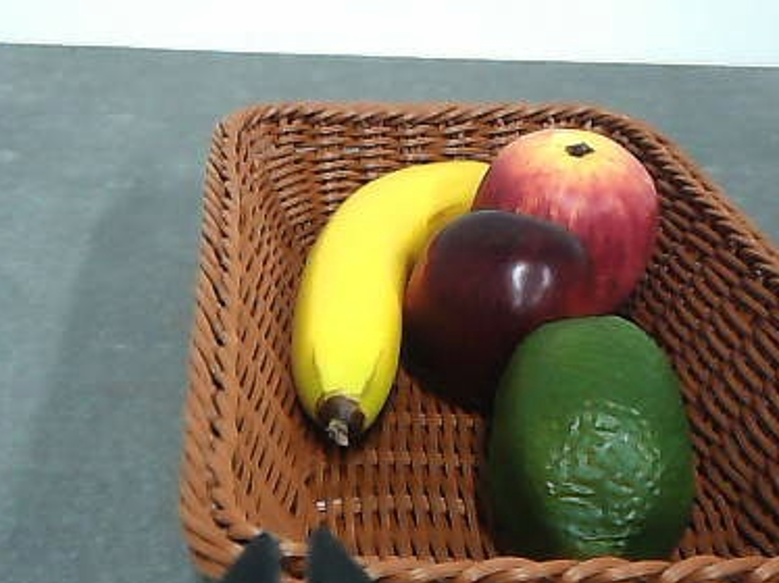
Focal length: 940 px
With the camera turning rightward, would whatever is at the centre of the current view leave the shot earlier or later than the wicker basket at (240, 355)?
=> later
Which way should I push the red-orange apple to get it closer to the banana: left or right, from the camera's view?
=> left
If the red-orange apple were pushed sideways toward the image's nearest edge, would it go right or left?
=> right
Would 'it's to the right of the dark maroon fruit at (492, 292)' be a correct hint for locating the banana in this photo?
=> no
In the camera's view, which direction should the gripper travel to reach the dark maroon fruit at (492, 292), left or right?
=> right
To centre the wicker basket at (240, 355) in the shot, which way should the camera pan, right or left?
=> left
